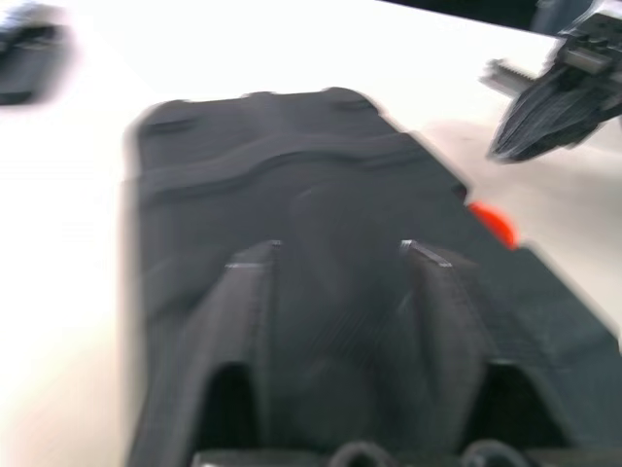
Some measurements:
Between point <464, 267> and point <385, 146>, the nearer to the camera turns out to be point <464, 267>.
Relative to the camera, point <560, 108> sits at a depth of 21.5 centimeters.
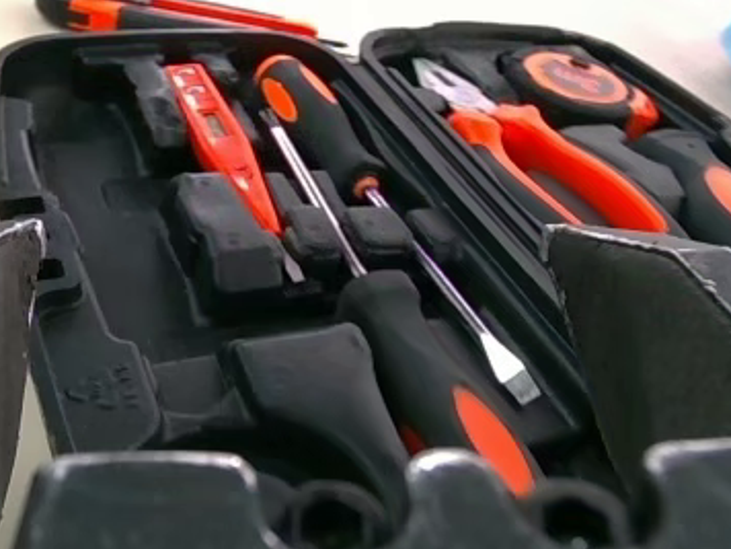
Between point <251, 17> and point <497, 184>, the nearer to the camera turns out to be point <497, 184>.
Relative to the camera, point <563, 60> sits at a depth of 37.9 centimeters.
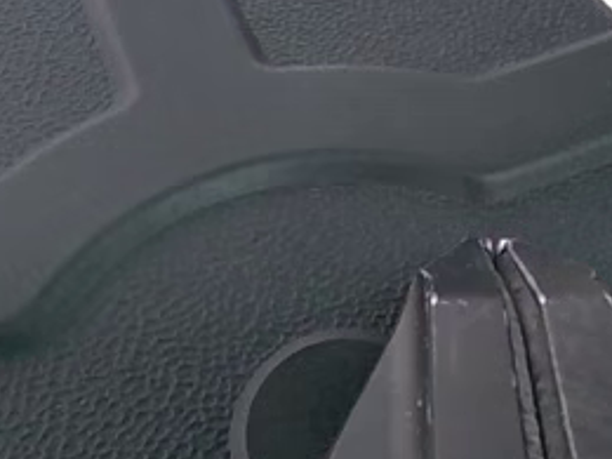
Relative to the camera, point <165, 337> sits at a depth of 9.7 centimeters.
